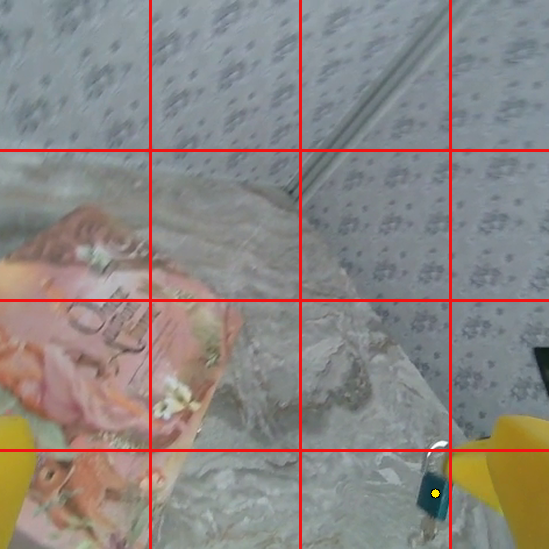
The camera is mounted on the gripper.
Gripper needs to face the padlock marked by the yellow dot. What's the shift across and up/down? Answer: right by 0.116 m; down by 0.187 m
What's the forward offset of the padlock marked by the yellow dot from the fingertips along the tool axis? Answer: approx. 0.136 m
